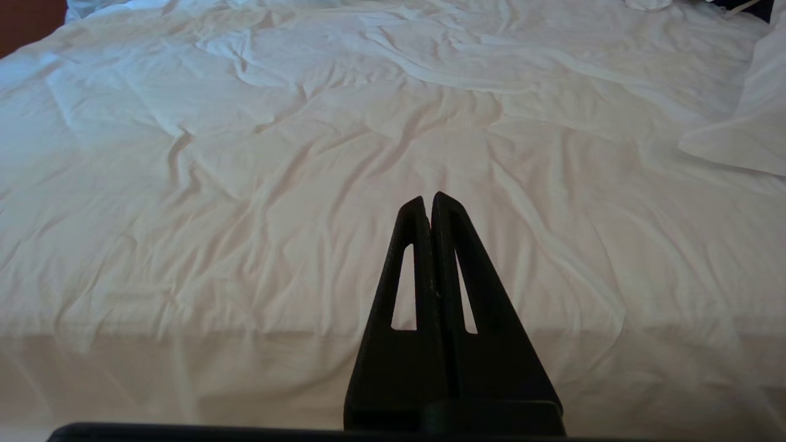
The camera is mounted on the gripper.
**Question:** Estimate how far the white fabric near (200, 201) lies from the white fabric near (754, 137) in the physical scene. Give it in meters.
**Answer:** The white fabric near (200, 201) lies at a distance from the white fabric near (754, 137) of about 0.62 metres.

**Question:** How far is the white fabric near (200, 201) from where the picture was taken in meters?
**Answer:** The depth of the white fabric near (200, 201) is 0.45 metres.

